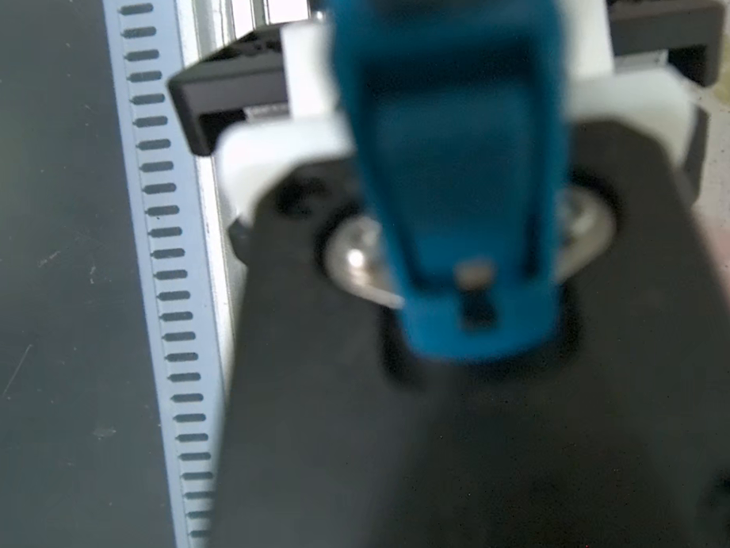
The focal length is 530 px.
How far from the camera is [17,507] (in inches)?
14.73

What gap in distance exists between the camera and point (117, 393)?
34.6 centimetres

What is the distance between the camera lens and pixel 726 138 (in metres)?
0.236

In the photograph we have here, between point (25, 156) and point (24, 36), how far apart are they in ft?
0.199

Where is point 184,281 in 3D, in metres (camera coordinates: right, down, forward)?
(-0.096, 0.003, 0.325)

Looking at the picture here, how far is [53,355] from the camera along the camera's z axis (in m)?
0.352

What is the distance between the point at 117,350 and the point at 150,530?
0.337 ft

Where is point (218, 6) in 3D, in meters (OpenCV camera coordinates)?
(-0.074, -0.133, 0.298)

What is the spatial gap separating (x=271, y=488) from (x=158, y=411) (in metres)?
0.323

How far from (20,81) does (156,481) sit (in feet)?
0.732

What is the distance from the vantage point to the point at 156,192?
322 millimetres

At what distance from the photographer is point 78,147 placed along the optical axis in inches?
12.96

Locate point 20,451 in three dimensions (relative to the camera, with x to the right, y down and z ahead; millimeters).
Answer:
(-197, 97, 367)

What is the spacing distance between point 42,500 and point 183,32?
0.270 metres

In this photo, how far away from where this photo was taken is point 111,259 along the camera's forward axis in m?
0.334

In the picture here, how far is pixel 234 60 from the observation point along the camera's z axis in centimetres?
11.2

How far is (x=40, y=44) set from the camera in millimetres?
326

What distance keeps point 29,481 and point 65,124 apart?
0.199 meters
